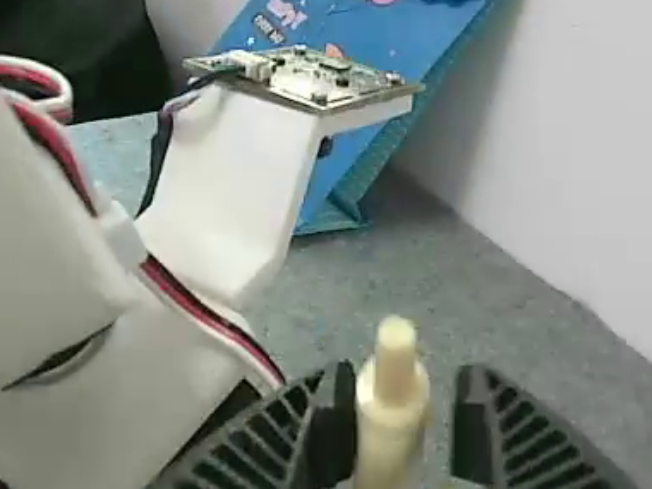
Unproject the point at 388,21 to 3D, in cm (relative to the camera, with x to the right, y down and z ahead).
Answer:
(4.4, -15.8, 54.4)

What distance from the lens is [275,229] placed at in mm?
175

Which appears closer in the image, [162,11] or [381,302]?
[381,302]

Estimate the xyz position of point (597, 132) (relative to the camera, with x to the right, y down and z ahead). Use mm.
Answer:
(182, -75, 503)

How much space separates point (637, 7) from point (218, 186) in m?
0.374

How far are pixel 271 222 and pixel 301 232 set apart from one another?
1.234 feet

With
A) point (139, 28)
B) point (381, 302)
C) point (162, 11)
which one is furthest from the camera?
point (162, 11)

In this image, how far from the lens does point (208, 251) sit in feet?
0.584

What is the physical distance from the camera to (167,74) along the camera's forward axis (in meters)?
0.849

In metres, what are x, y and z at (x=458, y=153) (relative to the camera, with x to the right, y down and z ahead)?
(0.106, -0.073, 0.613)

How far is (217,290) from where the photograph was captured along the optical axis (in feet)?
0.563

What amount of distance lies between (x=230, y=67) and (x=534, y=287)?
15.80 inches

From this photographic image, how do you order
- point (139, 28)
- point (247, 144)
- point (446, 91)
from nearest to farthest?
1. point (247, 144)
2. point (446, 91)
3. point (139, 28)

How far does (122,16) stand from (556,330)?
49.5cm

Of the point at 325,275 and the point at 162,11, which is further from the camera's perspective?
the point at 162,11

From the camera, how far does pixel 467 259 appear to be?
0.557 metres

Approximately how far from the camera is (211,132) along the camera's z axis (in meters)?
0.186

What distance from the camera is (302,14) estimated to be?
1.931 ft

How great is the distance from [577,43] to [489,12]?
0.218 ft

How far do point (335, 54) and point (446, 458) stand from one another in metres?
0.300

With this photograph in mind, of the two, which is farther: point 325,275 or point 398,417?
point 325,275

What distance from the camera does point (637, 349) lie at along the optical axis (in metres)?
0.514

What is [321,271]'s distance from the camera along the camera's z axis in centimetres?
52.3
